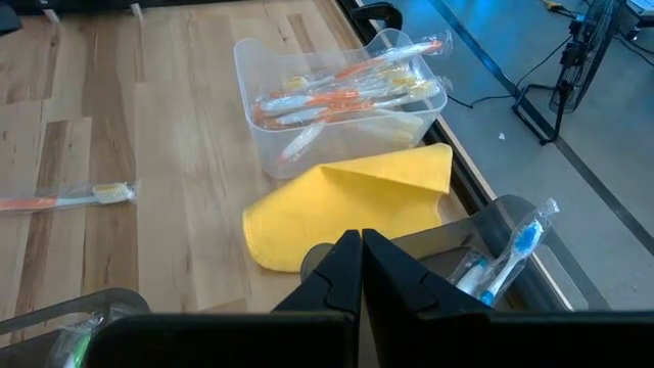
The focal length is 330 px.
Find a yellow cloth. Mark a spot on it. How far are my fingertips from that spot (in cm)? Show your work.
Where the fingertips would meet: pixel (365, 240), depth ≈ 10.9 cm
Yellow cloth: pixel (347, 209), depth ≈ 32.4 cm
Forward = object depth − fingertip depth = 32.4 − 10.9 = 21.5 cm
Right of the fingertips ≈ 0.4 cm
Down from the fingertips ≈ 0.5 cm
Distance = √(forward² + right² + down²) = √(21.5² + 0.4² + 0.5²) = 21.5 cm
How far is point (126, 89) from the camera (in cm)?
40.1
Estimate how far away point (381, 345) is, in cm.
7.9
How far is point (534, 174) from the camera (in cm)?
158.9
